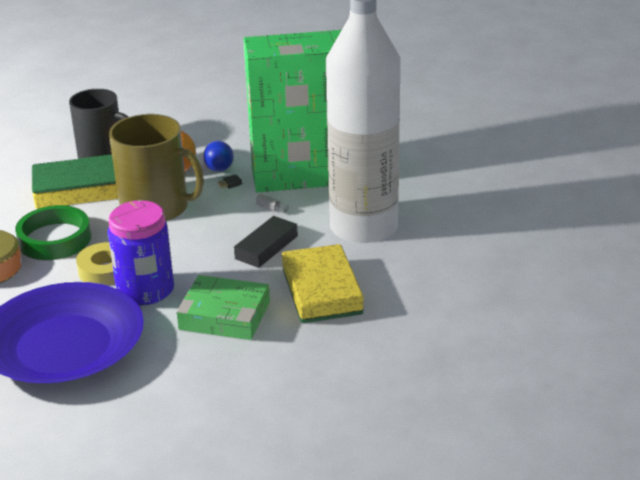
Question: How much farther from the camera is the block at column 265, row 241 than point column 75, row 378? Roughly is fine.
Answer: Approximately 0.2 meters.

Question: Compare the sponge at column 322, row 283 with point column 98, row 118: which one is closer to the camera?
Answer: I'd say the sponge at column 322, row 283.

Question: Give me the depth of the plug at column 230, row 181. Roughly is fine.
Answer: Somewhere near 1.6 meters.

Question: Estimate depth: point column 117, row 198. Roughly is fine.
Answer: I'd say 1.6 meters.

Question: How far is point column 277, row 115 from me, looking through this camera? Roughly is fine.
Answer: Close to 1.6 meters.

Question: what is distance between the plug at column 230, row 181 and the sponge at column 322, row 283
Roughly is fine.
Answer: About 0.3 meters.

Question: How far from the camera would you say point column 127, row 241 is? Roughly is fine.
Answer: Approximately 1.4 meters.

